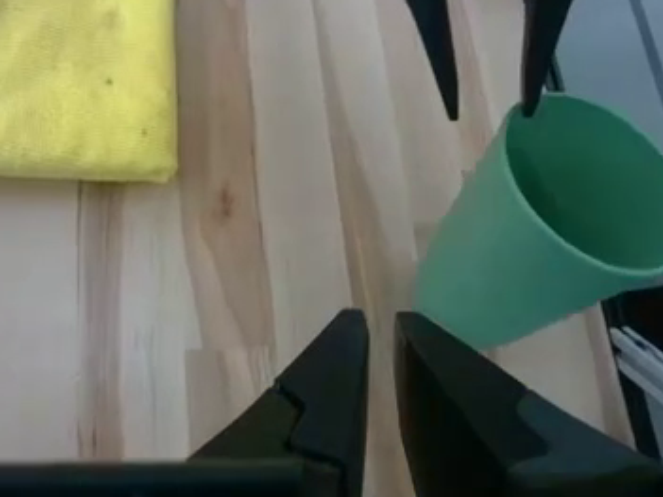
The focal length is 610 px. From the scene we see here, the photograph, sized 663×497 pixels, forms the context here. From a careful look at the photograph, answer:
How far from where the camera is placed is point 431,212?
354 mm

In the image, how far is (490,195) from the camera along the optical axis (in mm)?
237

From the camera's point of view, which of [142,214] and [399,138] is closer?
[142,214]

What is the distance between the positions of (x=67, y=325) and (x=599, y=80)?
1.78 m

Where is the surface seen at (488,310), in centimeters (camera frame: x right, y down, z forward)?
(6.9, 2.7, 27.2)

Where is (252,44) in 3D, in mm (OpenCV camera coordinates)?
(-43, -110, 325)

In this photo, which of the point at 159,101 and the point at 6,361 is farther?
the point at 159,101

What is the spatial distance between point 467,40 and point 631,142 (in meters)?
0.19

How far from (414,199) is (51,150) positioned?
193mm

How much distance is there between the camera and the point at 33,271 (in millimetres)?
247

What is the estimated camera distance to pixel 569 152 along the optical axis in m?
0.26

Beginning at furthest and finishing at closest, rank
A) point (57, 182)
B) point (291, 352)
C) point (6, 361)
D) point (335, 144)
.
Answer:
point (335, 144) > point (291, 352) > point (57, 182) > point (6, 361)

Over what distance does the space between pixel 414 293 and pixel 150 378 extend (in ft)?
0.47

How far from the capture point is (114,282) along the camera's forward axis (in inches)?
10.29

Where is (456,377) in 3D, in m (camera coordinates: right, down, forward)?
(0.016, 0.016, 0.078)

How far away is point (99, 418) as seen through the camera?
0.807 ft

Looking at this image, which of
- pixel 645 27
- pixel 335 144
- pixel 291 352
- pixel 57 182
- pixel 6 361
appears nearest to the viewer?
pixel 6 361

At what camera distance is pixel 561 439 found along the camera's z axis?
6.3 centimetres

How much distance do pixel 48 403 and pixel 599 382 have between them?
0.31 m

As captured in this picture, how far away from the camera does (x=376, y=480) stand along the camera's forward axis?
29.7 centimetres

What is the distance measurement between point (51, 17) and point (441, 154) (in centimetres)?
22.1

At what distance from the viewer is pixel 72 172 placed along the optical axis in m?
0.25
